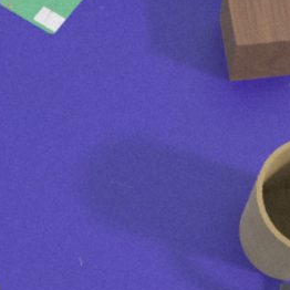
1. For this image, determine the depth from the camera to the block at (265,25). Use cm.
40.7 cm
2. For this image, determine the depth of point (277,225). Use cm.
40.8 cm
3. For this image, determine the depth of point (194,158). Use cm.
43.3 cm
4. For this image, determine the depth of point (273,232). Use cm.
31.1 cm
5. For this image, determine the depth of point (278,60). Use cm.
42.8 cm
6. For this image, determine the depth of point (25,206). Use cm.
42.8 cm
